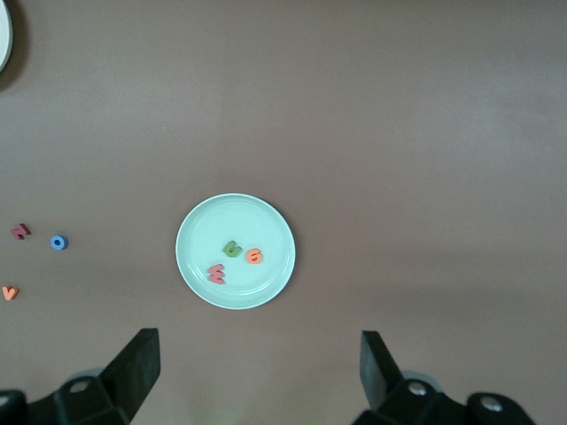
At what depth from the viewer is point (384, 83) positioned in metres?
0.54

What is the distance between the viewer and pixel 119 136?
570 mm

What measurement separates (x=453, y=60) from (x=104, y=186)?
60.4 centimetres

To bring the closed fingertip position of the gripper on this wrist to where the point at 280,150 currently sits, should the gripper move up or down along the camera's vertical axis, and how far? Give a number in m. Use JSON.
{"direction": "up", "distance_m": 0.163}

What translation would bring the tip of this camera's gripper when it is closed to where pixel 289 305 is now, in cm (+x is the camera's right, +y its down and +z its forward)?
(1.7, 10.1, 44.1)

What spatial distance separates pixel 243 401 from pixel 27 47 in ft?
2.35

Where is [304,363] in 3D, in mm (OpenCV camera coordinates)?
(34, 272, 622)

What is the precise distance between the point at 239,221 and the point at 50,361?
1.514ft

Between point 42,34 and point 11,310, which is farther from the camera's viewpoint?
point 11,310

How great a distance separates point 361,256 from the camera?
1.918 ft

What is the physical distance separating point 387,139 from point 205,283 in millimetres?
391

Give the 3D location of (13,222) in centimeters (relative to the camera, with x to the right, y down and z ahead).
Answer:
(-48.2, 1.6, 60.2)

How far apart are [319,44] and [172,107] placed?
10.07 inches

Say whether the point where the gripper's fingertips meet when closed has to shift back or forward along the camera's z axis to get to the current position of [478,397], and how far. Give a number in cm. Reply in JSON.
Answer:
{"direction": "back", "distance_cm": 6.4}

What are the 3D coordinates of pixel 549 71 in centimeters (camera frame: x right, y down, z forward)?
(40.8, -22.1, 52.5)

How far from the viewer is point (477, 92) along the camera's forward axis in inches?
21.03

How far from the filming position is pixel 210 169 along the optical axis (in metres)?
0.57

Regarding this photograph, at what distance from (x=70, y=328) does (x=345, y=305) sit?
1.673 ft

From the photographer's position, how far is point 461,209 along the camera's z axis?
0.56m

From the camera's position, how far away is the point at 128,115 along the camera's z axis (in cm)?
56.3

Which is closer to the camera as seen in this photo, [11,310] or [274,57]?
[274,57]

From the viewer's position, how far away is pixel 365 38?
52.9 cm

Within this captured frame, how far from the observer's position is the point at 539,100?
1.747ft

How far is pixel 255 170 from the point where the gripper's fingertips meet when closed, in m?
0.43

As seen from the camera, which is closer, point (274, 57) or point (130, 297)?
point (274, 57)
